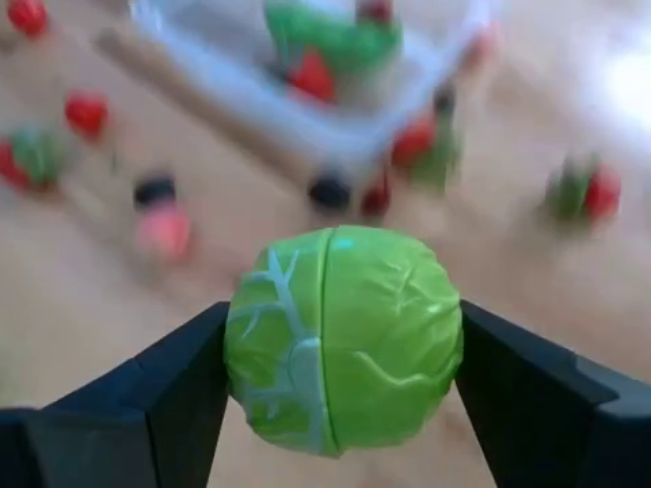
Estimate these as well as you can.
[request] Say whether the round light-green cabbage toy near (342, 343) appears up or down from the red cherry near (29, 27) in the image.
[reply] Down
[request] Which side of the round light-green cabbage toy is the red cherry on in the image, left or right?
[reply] Left
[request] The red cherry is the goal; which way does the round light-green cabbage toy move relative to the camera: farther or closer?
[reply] Farther
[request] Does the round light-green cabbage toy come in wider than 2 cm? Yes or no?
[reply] Yes
